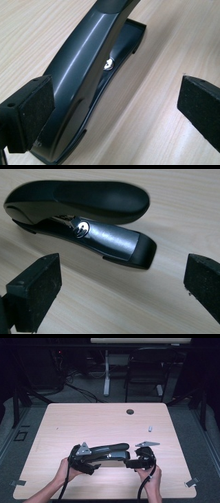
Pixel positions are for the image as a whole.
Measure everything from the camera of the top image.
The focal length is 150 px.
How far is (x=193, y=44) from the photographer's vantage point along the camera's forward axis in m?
0.238

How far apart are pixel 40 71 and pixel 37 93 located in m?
0.156

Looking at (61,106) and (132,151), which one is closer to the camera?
(61,106)

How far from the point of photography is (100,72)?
0.490ft

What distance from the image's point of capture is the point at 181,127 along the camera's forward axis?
18.0cm

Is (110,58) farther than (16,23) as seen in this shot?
No

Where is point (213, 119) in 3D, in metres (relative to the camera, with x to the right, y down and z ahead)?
(0.050, 0.018, 0.074)

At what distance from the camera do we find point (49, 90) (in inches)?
3.49

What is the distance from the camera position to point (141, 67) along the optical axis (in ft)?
0.718

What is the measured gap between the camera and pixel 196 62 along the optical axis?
0.222m

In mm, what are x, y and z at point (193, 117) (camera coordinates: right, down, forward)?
(48, 21, 87)

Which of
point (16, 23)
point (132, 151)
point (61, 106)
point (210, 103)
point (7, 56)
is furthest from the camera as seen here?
point (16, 23)

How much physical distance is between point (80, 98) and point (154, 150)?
0.348ft

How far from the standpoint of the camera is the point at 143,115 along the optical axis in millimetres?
186

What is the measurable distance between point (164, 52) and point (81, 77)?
15.8 cm

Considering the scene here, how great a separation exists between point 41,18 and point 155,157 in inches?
11.27

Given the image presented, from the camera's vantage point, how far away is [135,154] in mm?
166
